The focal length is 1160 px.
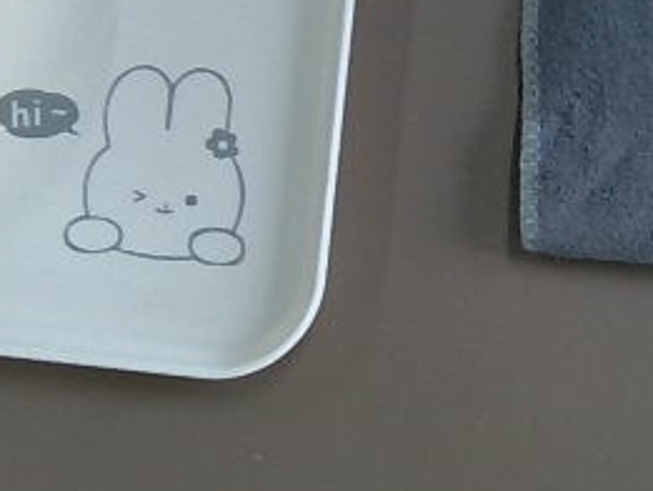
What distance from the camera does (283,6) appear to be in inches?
14.96

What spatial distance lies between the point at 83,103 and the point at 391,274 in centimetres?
11.6

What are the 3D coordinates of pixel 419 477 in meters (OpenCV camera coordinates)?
(0.029, 0.072, 0.356)

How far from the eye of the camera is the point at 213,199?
0.378 m

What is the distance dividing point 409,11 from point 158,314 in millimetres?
125

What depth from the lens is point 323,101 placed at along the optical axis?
0.373 m

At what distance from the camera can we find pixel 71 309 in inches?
15.09

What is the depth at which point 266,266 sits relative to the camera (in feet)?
1.219

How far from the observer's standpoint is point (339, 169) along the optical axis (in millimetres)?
372

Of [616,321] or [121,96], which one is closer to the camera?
[616,321]

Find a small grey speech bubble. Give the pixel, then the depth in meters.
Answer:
[41, 108], 0.393 meters

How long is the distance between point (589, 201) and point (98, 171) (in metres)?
0.158

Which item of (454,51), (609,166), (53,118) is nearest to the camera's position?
(609,166)

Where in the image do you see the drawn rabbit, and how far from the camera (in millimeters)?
(168,169), 382 millimeters

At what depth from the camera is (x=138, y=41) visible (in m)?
0.389

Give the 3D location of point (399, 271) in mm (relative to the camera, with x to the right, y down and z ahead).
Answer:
(23, 8, 364)

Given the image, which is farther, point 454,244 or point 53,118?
point 53,118

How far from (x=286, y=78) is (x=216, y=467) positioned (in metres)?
0.126

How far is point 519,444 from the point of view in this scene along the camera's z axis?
0.350 metres
